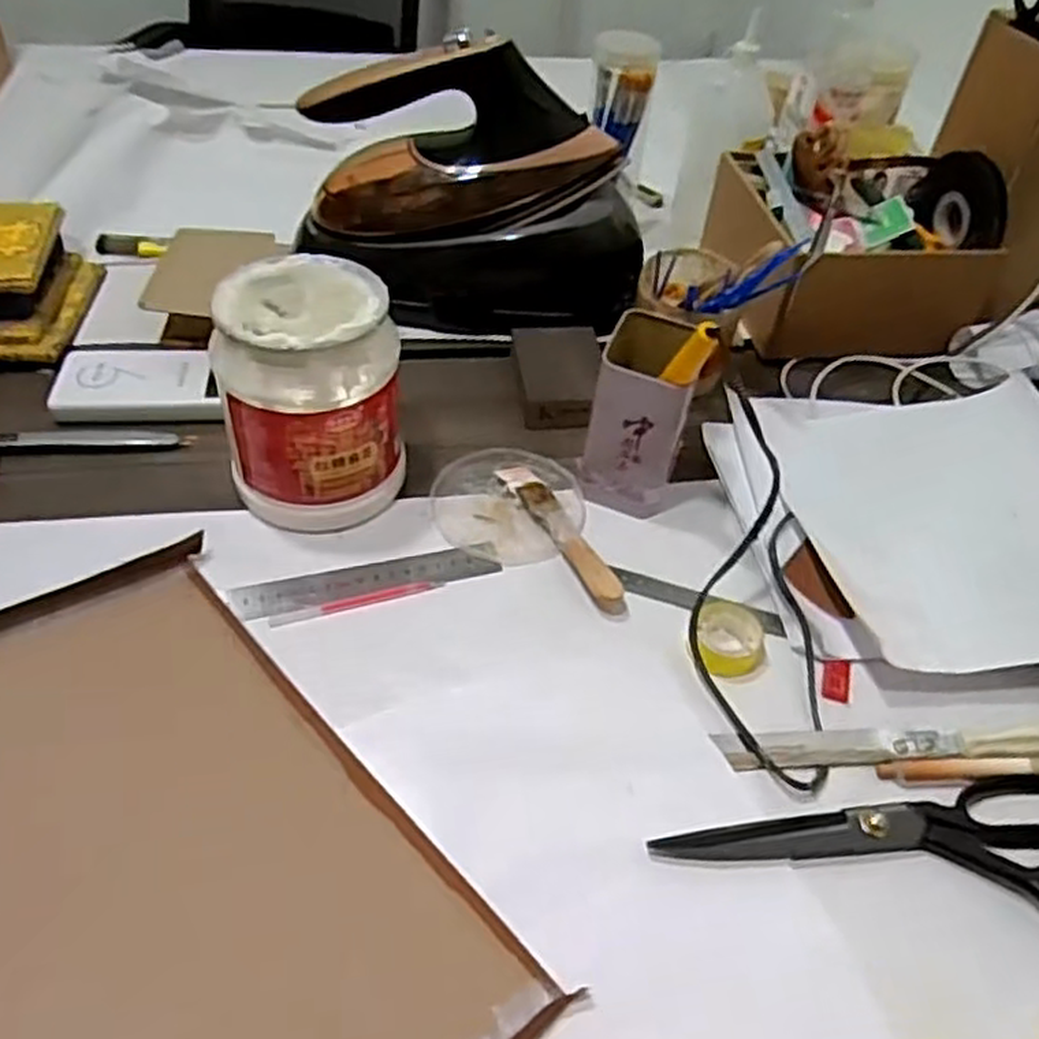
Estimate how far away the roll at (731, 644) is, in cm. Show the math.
Edge pixels: (731, 601), (731, 680)
True span across the line of sight ≈ 4.7 cm
Span in the image = 680 - 601 = 79 px
Focal length ≈ 860 px
Distance = focal length × true span / span in the image = 860 × 4.7 / 79 = 51.2 cm
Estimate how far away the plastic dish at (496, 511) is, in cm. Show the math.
Edge pixels: (429, 507), (585, 507)
True span across the line of sight ≈ 10.7 cm
Span in the image = 585 - 429 = 156 px
Distance = focal length × true span / span in the image = 860 × 10.7 / 156 = 59.0 cm
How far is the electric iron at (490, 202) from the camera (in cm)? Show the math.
Edge pixels: (294, 241), (643, 241)
True span across the line of sight ≈ 28.1 cm
Span in the image = 643 - 294 = 349 px
Distance = focal length × true span / span in the image = 860 × 28.1 / 349 = 69.2 cm
